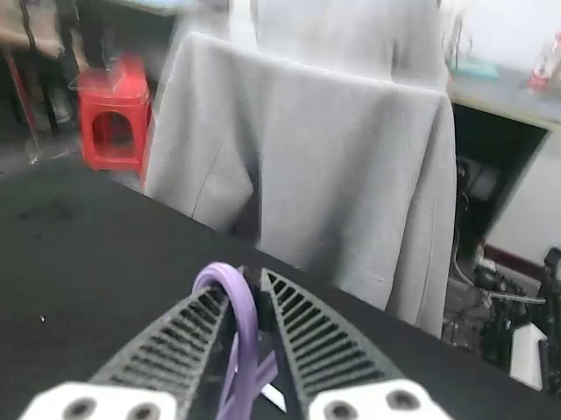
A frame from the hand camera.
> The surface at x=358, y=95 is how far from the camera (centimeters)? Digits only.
57.9
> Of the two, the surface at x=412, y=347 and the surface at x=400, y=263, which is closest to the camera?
surface at x=412, y=347
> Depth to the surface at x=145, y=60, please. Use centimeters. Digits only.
211.5
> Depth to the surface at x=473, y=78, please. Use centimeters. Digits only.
140.3
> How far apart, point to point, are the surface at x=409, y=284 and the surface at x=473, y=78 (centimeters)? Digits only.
103.9
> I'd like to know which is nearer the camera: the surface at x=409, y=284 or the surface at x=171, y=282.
surface at x=171, y=282
